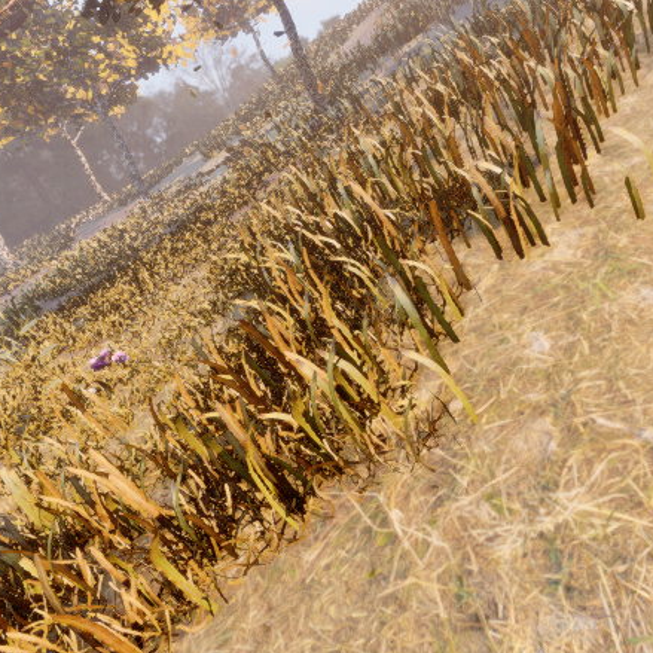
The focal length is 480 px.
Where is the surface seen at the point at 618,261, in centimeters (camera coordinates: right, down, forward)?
(260, -58, 406)

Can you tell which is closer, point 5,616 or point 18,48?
point 5,616

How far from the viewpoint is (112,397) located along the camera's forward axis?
8.85m

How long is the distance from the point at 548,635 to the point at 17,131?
183 feet

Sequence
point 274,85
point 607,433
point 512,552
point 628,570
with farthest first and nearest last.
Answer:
point 274,85 > point 607,433 > point 512,552 > point 628,570

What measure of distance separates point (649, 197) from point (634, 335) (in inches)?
78.4

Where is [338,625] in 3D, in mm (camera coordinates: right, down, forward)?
(85, 1877, 3019)

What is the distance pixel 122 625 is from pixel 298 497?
155cm

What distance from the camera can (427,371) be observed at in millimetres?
4419

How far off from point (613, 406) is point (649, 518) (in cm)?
80

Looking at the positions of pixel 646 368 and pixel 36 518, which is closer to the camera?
pixel 646 368

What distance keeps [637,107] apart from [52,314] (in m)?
16.6

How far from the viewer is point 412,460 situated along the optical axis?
146 inches

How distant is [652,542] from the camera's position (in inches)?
92.1

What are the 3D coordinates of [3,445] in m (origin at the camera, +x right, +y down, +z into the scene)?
(-5.91, 2.19, 9.25)

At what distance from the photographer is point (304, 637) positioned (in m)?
3.10

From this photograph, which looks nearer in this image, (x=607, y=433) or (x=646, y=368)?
(x=607, y=433)

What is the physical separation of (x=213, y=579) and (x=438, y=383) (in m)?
2.35

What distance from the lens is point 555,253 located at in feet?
15.3

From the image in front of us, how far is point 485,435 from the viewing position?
3.46 meters

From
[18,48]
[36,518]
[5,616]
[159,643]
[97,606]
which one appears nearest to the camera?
[159,643]

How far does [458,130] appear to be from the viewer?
9.88m

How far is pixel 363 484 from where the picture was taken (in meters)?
3.83
